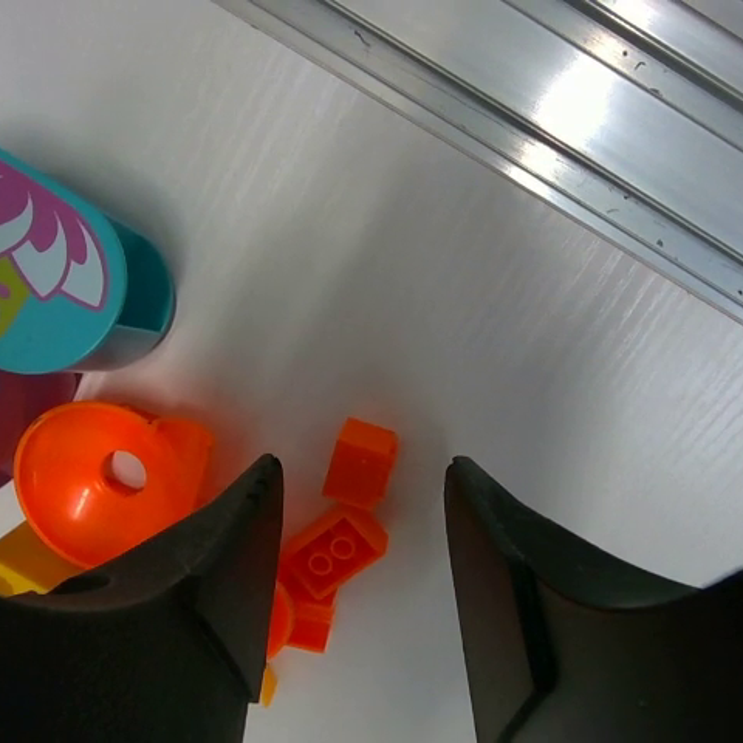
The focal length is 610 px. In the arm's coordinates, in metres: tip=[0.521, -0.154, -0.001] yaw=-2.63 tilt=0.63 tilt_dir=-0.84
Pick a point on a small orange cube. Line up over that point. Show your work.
Small orange cube: pixel (364, 458)
Spot straight below the gripper: (363, 469)
Error right in the picture ≈ 0.001 m
Error up in the picture ≈ 0.003 m
Picture right, in the arm's axes = (cos(yaw), sin(yaw)) = (cos(-2.63), sin(-2.63)) = (-0.872, -0.490)
Picture up, in the arm's axes = (-sin(yaw), cos(yaw)) = (0.490, -0.872)
Move = error right · picture right + error up · picture up = 0.001 · (-0.872, -0.490) + 0.003 · (0.490, -0.872) = (0.001, -0.003) m
Target = tip + move = (0.521, -0.154) + (0.001, -0.003) = (0.522, -0.157) m
Distance to move = √(0.001² + (-0.003)²) = 0.003 m
Lined up before moving (within 0.02 m)? 0.003 < 0.02, so yes
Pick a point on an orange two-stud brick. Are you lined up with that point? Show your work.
Orange two-stud brick: pixel (330, 556)
Spot straight below the gripper: (363, 469)
Error right in the picture ≈ -0.009 m
Error up in the picture ≈ -0.025 m
Picture right, in the arm's axes = (cos(yaw), sin(yaw)) = (cos(-2.63), sin(-2.63)) = (-0.872, -0.490)
Picture up, in the arm's axes = (-sin(yaw), cos(yaw)) = (0.490, -0.872)
Move = error right · picture right + error up · picture up = -0.009 · (-0.872, -0.490) + (-0.025) · (0.490, -0.872) = (-0.004, 0.026) m
Target = tip + move = (0.521, -0.154) + (-0.004, 0.026) = (0.517, -0.128) m
Distance to move = √((-0.004)² + 0.026²) = 0.026 m
Lined up (within 0.02 m)? 0.026 ≥ 0.02, so no
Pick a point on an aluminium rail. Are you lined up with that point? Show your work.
Aluminium rail: pixel (612, 110)
Spot straight below the gripper: (363, 469)
Error right in the picture ≈ 0.057 m
Error up in the picture ≈ 0.086 m
Picture right, in the arm's axes = (cos(yaw), sin(yaw)) = (cos(-2.63), sin(-2.63)) = (-0.872, -0.490)
Picture up, in the arm's axes = (-sin(yaw), cos(yaw)) = (0.490, -0.872)
Move = error right · picture right + error up · picture up = 0.057 · (-0.872, -0.490) + 0.086 · (0.490, -0.872) = (-0.008, -0.103) m
Target = tip + move = (0.521, -0.154) + (-0.008, -0.103) = (0.513, -0.257) m
Distance to move = √((-0.008)² + (-0.103)²) = 0.103 m
Lined up (within 0.02 m)? 0.103 ≥ 0.02, so no
